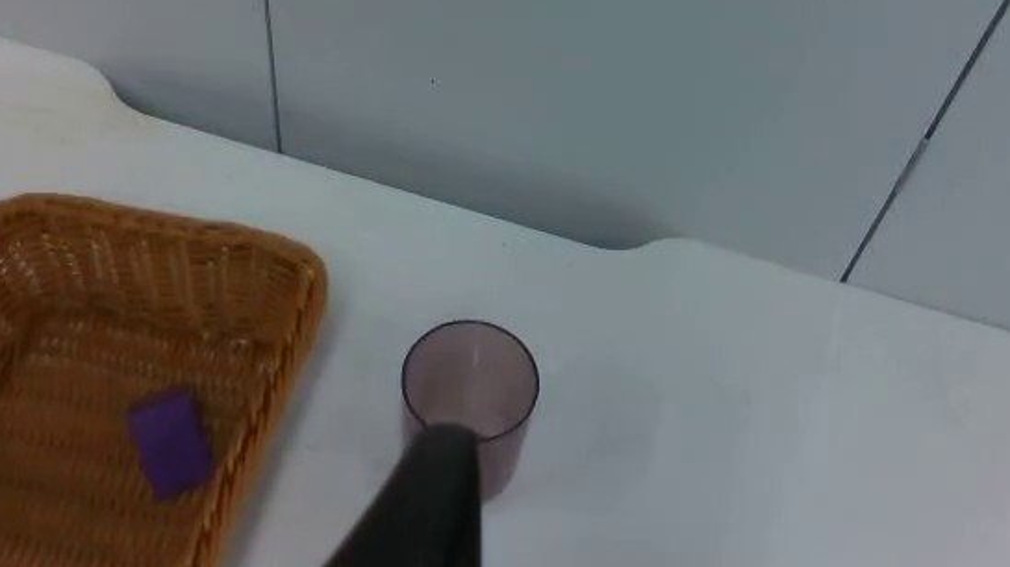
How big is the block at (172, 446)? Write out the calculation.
Real span ≈ 5.4 cm
Endpoints: (155, 393), (186, 490)
Span in the image = √((186 − 155)² + (490 − 393)²) = 102 px
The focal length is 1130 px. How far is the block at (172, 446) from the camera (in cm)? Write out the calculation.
Depth = focal length × real span ÷ span in the image = 1130 × 5.4 ÷ 102 = 59.8 cm
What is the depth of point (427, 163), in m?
0.789
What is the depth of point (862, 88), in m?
0.631
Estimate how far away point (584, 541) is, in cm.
62.2
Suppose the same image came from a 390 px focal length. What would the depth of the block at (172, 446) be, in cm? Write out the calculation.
Depth = focal length × real span ÷ span in the image = 390 × 5.4 ÷ 102 = 20.6 cm
